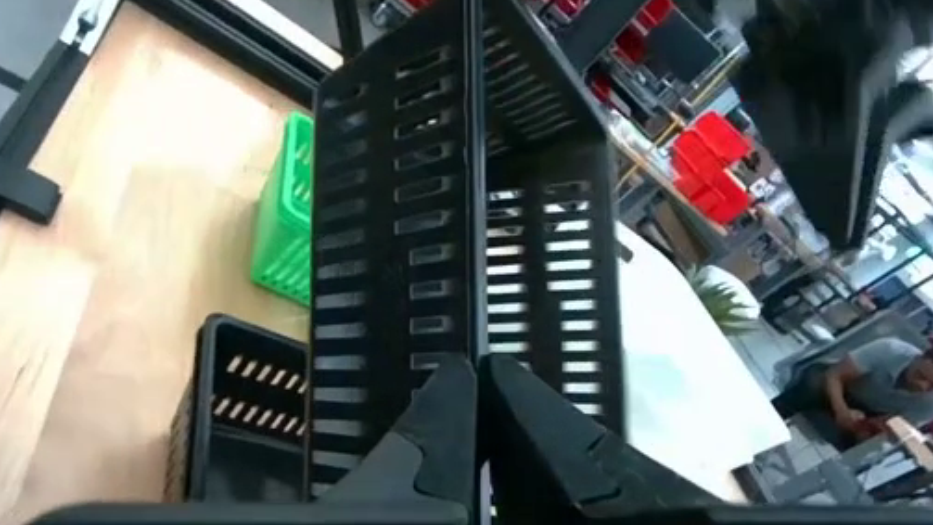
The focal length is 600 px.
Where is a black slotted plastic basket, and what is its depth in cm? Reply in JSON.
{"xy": [464, 219], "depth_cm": 12.0}
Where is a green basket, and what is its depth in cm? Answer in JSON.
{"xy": [279, 269], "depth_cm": 33.6}
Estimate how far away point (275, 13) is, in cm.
64.7
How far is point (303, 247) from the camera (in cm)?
32.5
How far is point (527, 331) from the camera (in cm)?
20.6
